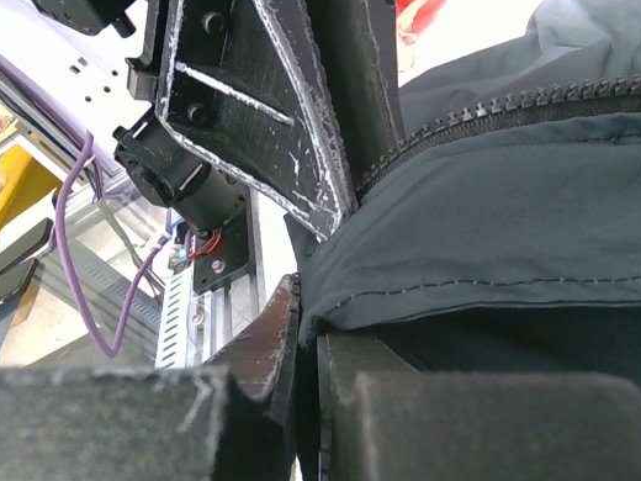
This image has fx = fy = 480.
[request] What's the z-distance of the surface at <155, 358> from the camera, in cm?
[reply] The surface at <155, 358> sits about 45.0cm away.
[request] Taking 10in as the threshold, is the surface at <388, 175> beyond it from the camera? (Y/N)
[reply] N
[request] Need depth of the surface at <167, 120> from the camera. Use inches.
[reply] Around 6.3in.
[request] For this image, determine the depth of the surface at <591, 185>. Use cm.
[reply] Estimated at 10.7cm.
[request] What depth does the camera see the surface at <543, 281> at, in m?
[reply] It's roughly 0.094m from the lens.
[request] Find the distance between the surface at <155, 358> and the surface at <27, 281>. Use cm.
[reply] About 37.9cm.
